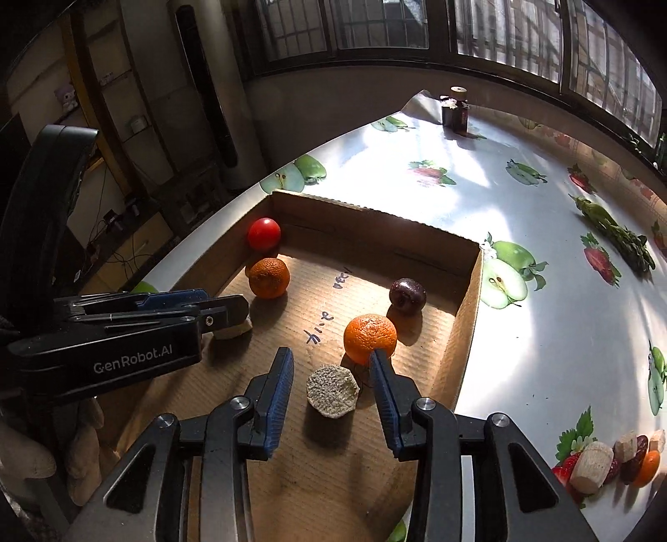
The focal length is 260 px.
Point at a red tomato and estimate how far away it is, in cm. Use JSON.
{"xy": [264, 234], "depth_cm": 22.3}
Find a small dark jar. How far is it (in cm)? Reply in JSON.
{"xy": [455, 111], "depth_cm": 37.6}
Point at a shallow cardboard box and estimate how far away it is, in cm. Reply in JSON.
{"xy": [467, 317], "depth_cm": 14.4}
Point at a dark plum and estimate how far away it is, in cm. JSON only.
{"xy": [407, 295], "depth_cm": 16.8}
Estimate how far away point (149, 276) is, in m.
0.215
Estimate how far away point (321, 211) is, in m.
0.225
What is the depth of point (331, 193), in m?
0.294
